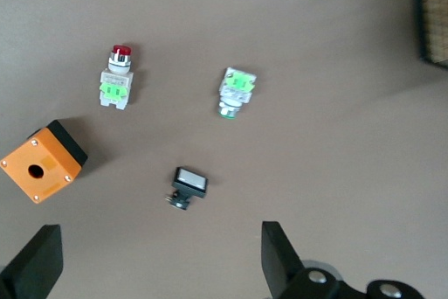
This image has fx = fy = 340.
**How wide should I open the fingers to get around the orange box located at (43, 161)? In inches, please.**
I'd estimate 3.7 inches.

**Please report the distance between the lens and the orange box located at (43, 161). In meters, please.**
It's about 0.440 meters away.

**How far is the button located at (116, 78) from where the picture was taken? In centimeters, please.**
Roughly 43.9 centimeters.

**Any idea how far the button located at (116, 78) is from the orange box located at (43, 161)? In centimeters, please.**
That's roughly 14.5 centimeters.

